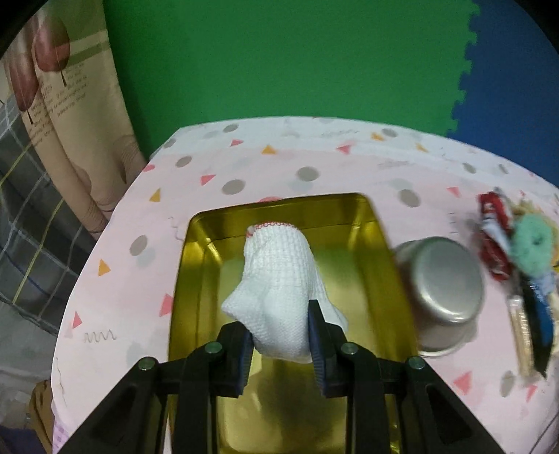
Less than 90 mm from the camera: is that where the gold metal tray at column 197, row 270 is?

no

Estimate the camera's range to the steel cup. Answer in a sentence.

The steel cup is at a depth of 144 mm.

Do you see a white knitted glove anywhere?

yes

